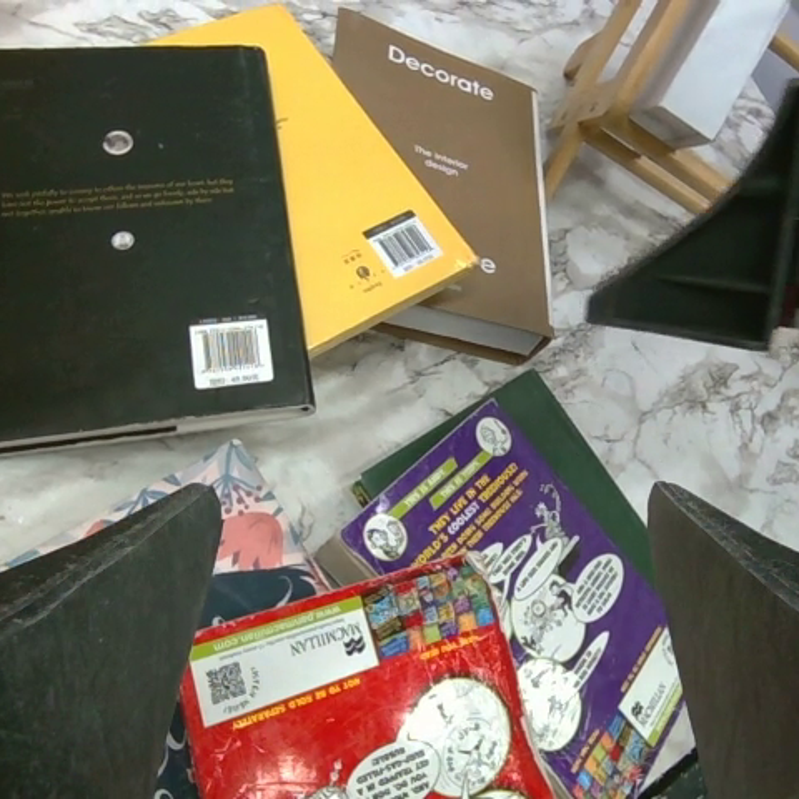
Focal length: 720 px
Input: whats the distance to the yellow book seen at (x=383, y=253) from the gripper fingers
Answer in centimeters. Number only.
Output: 26.2
Input: Is the black book seen at (x=129, y=312) on the left or right of the gripper as seen in the photo?
Output: left
Input: Measured only along the gripper's pointing direction, how far away from the fingertips is the black book seen at (x=129, y=312), in centimeters? Number only.
Output: 16.7
Input: quick check: the red cartoon-cover book seen at (x=348, y=691) left or right of the tool tip
Output: left
